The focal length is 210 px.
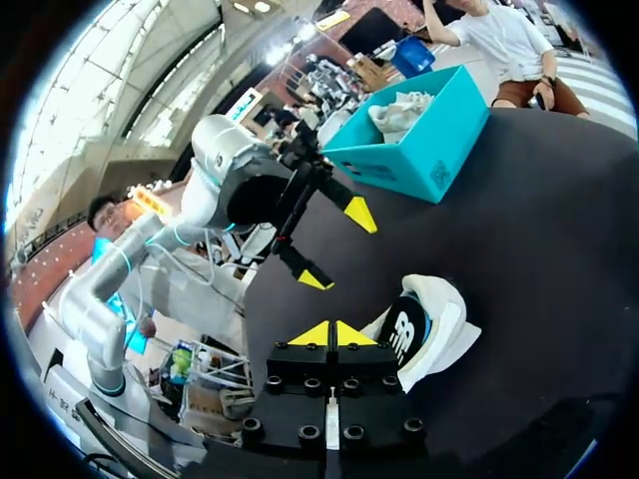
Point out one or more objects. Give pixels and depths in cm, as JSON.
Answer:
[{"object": "shoe", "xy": [428, 329], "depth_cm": 16.9}]

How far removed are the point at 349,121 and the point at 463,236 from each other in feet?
1.641

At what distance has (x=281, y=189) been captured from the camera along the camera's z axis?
0.234 meters

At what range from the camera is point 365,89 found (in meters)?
3.737

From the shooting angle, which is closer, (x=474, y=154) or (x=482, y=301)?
(x=482, y=301)

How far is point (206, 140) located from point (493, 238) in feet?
1.529

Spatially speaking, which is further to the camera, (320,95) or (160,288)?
(320,95)

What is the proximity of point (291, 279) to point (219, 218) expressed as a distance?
0.344 metres

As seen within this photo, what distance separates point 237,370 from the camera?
174.4cm

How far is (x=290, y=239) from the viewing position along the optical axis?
281 mm

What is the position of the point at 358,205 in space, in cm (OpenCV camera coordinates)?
(2.6, -4.1, 20.8)

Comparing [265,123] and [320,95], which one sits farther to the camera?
[265,123]

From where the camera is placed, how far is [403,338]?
7.55 inches

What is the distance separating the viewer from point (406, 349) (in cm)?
18.4

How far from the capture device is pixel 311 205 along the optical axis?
812 mm

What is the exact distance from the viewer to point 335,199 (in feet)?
0.718

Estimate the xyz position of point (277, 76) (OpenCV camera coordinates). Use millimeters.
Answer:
(-1714, -5146, 4689)

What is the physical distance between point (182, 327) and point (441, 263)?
3.168m
